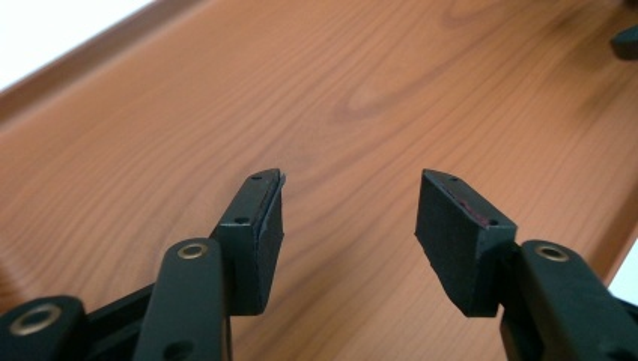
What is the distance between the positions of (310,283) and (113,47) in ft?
0.55

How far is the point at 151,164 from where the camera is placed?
0.16m

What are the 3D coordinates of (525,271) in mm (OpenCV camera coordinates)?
(42, 18, 66)

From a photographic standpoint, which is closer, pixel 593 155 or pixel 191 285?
pixel 191 285

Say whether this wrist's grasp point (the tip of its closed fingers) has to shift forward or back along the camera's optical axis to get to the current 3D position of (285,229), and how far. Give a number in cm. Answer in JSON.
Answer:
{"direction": "forward", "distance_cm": 4.0}

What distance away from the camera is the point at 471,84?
189mm

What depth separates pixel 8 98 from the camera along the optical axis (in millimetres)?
161

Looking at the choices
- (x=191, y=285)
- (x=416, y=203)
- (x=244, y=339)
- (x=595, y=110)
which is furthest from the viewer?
(x=595, y=110)

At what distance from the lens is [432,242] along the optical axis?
93mm

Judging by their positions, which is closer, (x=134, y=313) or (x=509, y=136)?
(x=134, y=313)

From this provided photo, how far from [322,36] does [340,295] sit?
0.15 m

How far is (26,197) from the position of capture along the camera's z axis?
0.15m

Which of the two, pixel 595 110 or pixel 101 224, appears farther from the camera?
pixel 595 110

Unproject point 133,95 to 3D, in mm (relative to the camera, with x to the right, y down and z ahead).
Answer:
(-100, -46, 174)

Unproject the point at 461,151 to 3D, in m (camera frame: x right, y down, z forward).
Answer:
(0.076, -0.016, 0.174)

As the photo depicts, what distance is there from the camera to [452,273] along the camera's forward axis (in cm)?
8.4

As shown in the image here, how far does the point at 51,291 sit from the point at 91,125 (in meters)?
0.08

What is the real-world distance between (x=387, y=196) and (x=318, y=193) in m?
0.04

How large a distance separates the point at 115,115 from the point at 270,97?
0.266 ft

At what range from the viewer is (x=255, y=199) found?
85 millimetres

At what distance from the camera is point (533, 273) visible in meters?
0.06

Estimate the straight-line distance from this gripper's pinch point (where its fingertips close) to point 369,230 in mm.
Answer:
48

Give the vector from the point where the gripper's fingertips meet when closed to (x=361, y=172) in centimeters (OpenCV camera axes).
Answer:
(1.2, -1.2, 5.3)

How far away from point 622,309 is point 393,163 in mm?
120

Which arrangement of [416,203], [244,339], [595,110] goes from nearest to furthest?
[244,339] < [416,203] < [595,110]

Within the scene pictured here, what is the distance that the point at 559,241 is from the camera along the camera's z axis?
0.525ft

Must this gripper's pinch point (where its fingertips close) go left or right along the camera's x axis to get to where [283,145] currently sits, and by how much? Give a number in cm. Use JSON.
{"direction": "left", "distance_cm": 2.8}
